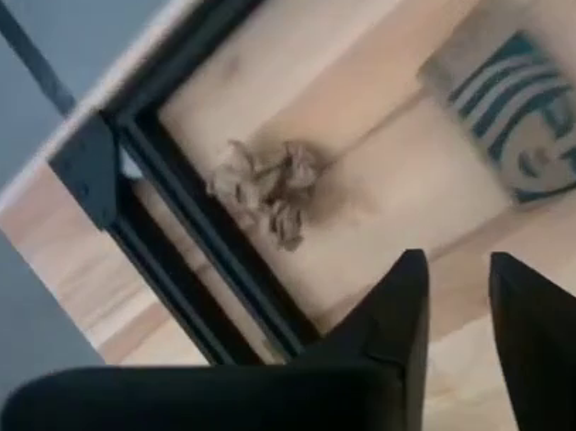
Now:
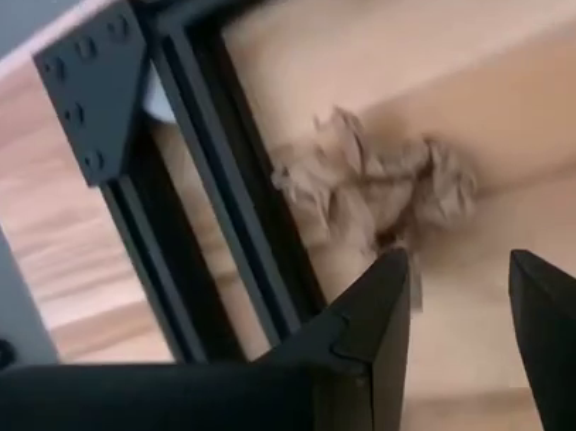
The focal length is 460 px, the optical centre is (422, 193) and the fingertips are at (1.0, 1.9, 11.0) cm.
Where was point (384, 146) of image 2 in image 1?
[267, 154]
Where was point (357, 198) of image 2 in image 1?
[250, 185]
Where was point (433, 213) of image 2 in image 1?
[298, 183]
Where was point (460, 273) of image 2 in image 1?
[333, 216]
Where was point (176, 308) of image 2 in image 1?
[179, 300]
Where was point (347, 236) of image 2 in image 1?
[253, 209]
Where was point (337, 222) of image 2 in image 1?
[242, 201]
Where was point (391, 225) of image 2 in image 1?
[269, 193]
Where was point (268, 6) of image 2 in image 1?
[179, 94]
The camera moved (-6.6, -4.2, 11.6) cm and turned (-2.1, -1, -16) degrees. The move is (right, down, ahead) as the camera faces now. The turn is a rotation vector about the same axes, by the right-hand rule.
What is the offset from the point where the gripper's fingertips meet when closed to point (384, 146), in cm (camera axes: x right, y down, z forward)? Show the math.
Match in image 1: (267, 154)
Lens distortion: small
With the camera's turn undone = (267, 154) rotated by (2.1, 1, 16) degrees = (294, 97)
Parallax in x = 294 − 384 = -90 px
Pixels from centre = 294 − 422 = -128 px
Depth = (focal length × move right − pixels from centre × move ahead) / parallax = (460 × (-6.6) − (-128) × 11.6) / (-90) = (-3036 − (-1484.8)) / (-90) = -1551.2 / (-90) = 17.2 cm
Right of the camera = (x − centre x) × depth / focal length = (384 − 422) × 17.2 / 460 = -1.4 cm
Down from the camera = (y − centre y) × depth / focal length = (146 − 193) × 17.2 / 460 = -1.8 cm
Offset = (right, down, depth) − fingertips = (-1.4, -1.8, 17.2) − (1.0, 1.9, 11.0) = (-2.4, -3.7, 6.2) cm
Between the fingers? no
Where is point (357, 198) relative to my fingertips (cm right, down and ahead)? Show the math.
Match in image 1: (250, 185)
Lens distortion: small
With the camera's turn undone = (250, 185) rotated by (2.1, 1, 16) degrees = (270, 123)
Parallax in x = 270 − 357 = -87 px
Pixels from centre = 270 − 422 = -152 px
Depth = (focal length × move right − pixels from centre × move ahead) / parallax = (460 × (-6.6) − (-152) × 11.6) / (-87) = (-3036 − (-1763.2)) / (-87) = -1272.8 / (-87) = 14.6 cm
Right of the camera = (x − centre x) × depth / focal length = (357 − 422) × 14.6 / 460 = -2.1 cm
Down from the camera = (y − centre y) × depth / focal length = (198 − 193) × 14.6 / 460 = 0.2 cm
Offset = (right, down, depth) − fingertips = (-2.1, 0.2, 14.6) − (1.0, 1.9, 11.0) = (-3.1, -1.7, 3.6) cm
Between the fingers? no
